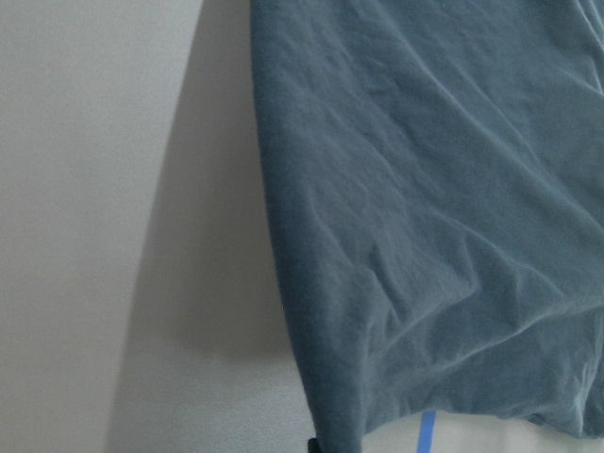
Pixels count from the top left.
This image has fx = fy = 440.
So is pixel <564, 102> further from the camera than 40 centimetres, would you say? No.
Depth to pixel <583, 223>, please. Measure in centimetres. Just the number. 30.6
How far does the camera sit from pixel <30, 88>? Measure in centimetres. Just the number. 16.4
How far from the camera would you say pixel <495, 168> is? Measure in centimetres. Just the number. 27.0
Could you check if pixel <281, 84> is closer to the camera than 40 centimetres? Yes.
